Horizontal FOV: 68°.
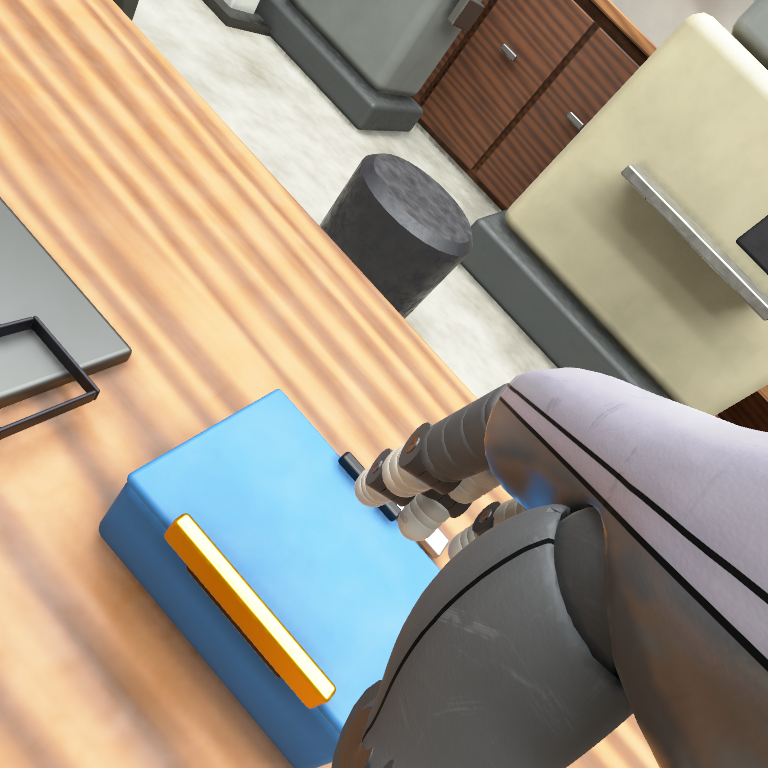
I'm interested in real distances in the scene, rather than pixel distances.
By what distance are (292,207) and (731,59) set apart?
8.021 ft

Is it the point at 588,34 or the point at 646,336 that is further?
the point at 588,34

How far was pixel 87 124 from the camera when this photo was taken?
1.948 ft

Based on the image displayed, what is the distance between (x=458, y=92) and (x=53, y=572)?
4098 mm

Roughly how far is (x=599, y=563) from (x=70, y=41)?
83.3 cm

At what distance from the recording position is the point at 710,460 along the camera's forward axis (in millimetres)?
63

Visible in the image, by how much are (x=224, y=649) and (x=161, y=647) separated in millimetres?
43

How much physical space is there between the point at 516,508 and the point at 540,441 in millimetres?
94

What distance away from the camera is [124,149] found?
1.987 feet

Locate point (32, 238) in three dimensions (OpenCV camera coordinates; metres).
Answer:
(-0.279, -0.115, 0.448)

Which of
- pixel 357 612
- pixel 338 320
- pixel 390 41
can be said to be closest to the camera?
pixel 357 612

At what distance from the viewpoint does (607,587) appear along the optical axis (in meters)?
0.07

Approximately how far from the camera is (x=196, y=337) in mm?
507

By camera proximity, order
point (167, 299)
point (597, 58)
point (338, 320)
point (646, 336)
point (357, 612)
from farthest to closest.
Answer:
1. point (597, 58)
2. point (646, 336)
3. point (338, 320)
4. point (167, 299)
5. point (357, 612)

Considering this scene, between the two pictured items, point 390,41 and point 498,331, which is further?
point 390,41

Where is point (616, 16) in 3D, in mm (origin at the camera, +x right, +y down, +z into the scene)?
(1333, -2108, 3240)

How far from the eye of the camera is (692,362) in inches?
108.78

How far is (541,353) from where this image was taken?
9.687 feet

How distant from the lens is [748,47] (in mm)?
2355

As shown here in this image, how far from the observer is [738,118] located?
7.721 ft

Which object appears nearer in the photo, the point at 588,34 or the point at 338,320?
the point at 338,320

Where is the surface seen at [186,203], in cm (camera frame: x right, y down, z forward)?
(-21.5, -19.6, 61.4)

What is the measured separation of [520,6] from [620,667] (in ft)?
13.78
